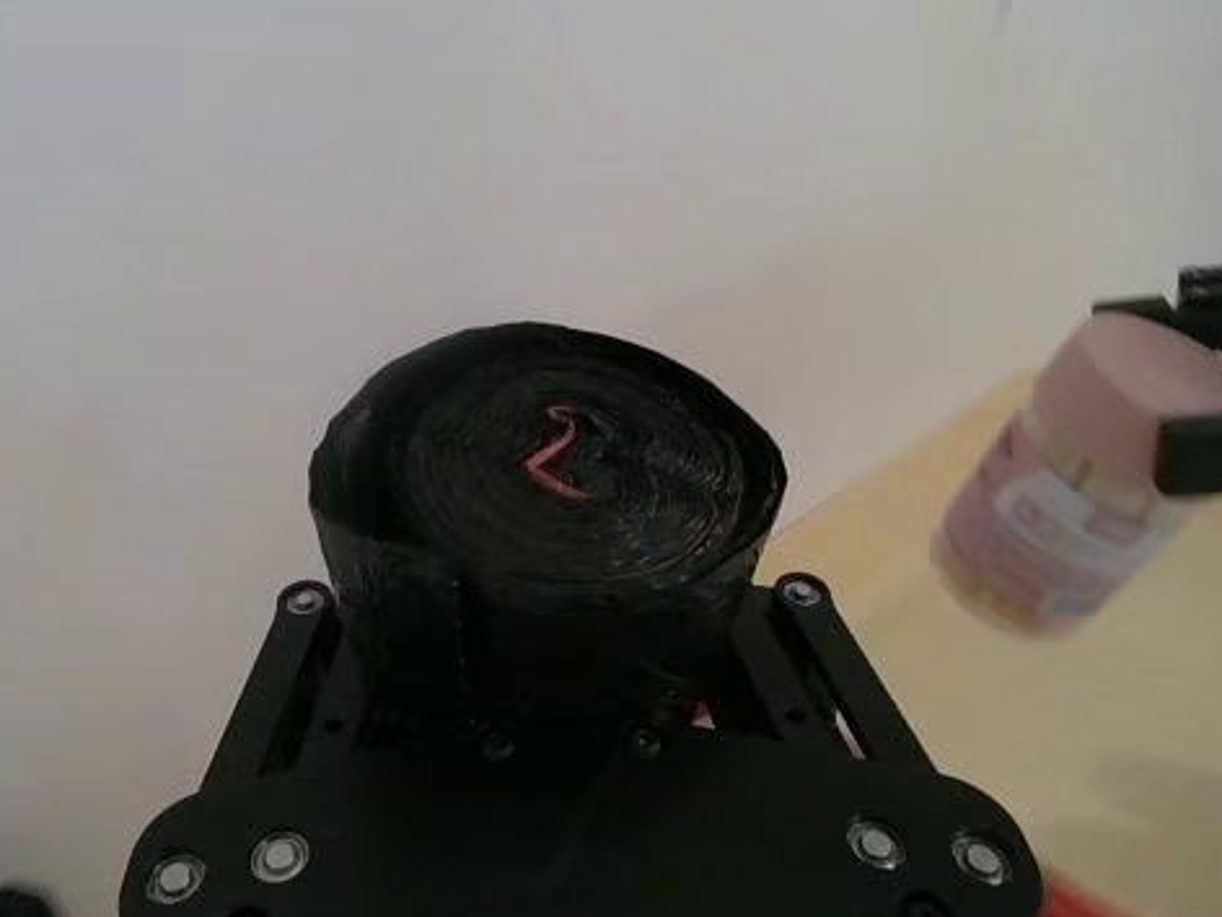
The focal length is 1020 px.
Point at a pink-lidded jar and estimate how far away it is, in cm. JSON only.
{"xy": [1060, 519], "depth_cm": 25.6}
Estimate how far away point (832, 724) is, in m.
0.136
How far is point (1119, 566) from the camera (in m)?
0.256
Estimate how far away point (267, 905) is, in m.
0.101
